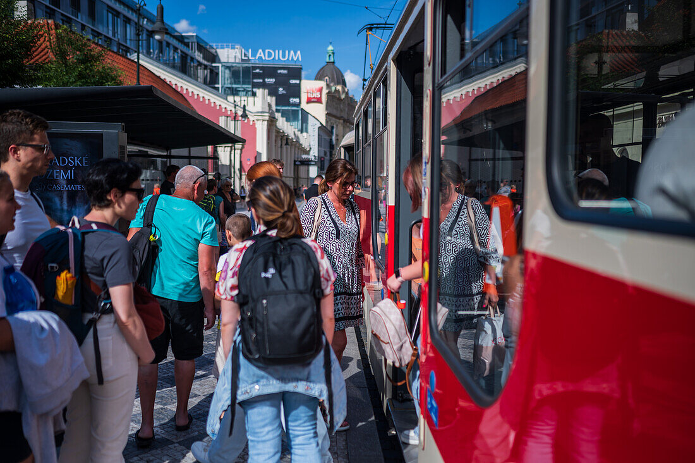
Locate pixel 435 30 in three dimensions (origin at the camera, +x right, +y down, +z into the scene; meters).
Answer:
(0.37, -0.86, 2.53)

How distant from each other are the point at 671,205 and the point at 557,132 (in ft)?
1.17

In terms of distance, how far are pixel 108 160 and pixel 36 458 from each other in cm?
128

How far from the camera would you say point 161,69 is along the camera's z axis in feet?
125

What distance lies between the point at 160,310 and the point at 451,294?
1.41m

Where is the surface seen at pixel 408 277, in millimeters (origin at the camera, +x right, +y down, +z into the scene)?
(331, 249, 3223)

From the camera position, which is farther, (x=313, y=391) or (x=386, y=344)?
(x=386, y=344)

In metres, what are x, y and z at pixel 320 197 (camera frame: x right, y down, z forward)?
(-0.20, -0.24, 4.29)

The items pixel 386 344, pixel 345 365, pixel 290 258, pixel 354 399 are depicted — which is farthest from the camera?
pixel 345 365

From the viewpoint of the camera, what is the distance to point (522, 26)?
5.16 feet

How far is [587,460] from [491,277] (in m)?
1.30

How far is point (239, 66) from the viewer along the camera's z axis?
63125mm

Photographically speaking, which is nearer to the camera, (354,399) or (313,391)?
(313,391)

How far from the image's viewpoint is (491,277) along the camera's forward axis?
240 centimetres

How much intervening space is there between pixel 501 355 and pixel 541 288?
0.56 meters

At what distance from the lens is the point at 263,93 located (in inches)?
1858

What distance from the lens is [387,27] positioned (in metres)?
4.66

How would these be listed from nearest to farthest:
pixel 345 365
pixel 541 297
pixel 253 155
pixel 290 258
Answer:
pixel 541 297 < pixel 290 258 < pixel 345 365 < pixel 253 155

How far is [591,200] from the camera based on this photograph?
61.1 inches

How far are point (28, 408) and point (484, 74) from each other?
203 centimetres

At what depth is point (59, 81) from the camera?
1847cm

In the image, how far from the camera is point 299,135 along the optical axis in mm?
73688

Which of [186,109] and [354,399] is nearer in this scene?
[354,399]
